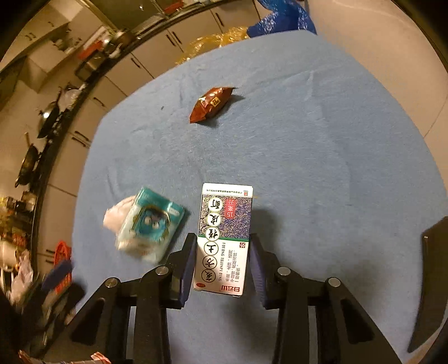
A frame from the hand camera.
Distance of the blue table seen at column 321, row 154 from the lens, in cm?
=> It's roughly 16.5 centimeters from the lens.
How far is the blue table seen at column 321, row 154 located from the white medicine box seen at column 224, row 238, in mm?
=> About 145 millimeters, straight-line.
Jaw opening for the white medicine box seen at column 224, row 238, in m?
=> Just about 0.033 meters.
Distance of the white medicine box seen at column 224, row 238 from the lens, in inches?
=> It's about 4.1 inches away.
